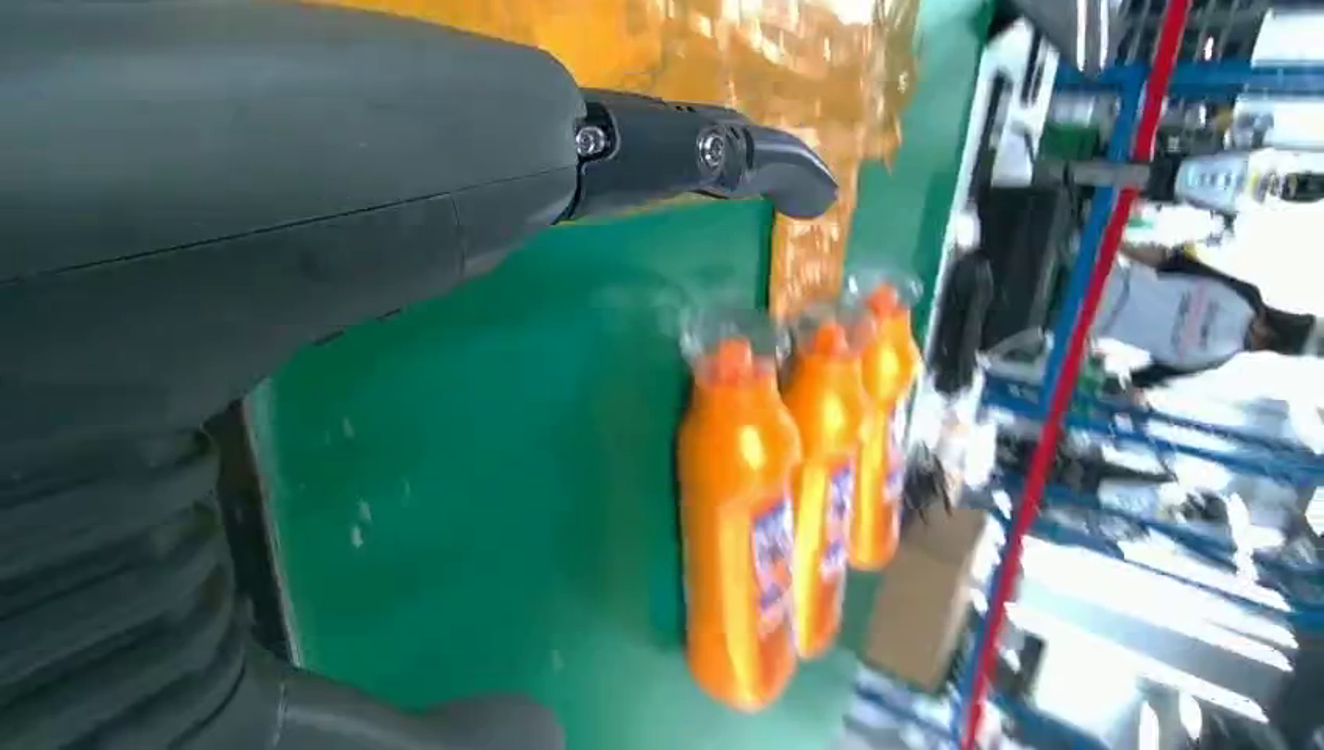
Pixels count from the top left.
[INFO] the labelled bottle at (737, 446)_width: 69 mm
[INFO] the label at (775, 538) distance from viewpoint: 417 mm
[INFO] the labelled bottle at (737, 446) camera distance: 381 mm
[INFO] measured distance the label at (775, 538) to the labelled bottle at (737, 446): 76 mm
